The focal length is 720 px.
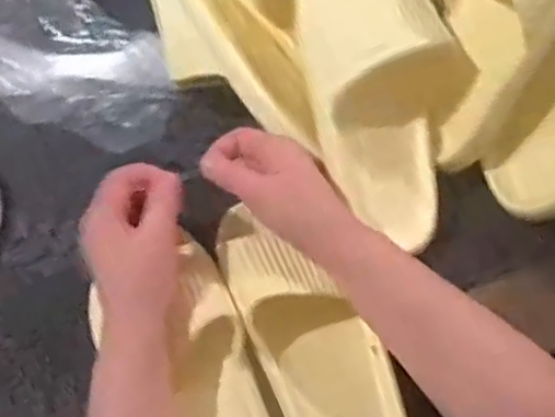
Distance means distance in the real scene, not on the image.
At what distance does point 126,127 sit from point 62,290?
0.155 m

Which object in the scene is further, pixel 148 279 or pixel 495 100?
pixel 495 100

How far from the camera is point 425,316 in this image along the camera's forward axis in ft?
1.664

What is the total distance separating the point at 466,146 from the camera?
0.590 metres

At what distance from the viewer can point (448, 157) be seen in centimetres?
59.2

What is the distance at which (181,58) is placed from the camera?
2.032 ft

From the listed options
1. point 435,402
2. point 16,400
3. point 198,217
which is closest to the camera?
point 435,402

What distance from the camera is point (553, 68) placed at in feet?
1.884

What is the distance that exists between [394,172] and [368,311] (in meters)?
0.117

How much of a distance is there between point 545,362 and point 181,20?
0.391 m

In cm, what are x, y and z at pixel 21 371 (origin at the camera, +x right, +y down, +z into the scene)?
(-20.4, 13.0, 56.7)

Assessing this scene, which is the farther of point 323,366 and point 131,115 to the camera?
point 131,115

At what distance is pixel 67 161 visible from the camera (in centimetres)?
63.9

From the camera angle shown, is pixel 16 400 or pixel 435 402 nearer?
pixel 435 402

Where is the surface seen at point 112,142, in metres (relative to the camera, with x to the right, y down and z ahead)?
(-0.146, -0.058, 0.641)

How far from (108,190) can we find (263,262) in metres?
0.125

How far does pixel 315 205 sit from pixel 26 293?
254 mm

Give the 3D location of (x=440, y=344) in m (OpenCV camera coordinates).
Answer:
(0.115, 0.096, 0.501)

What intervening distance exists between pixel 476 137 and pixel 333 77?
128mm

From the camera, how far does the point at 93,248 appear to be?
495 mm

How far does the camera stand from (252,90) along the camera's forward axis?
0.589m

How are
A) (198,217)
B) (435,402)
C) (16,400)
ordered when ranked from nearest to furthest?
(435,402), (16,400), (198,217)

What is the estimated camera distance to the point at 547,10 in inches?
20.89
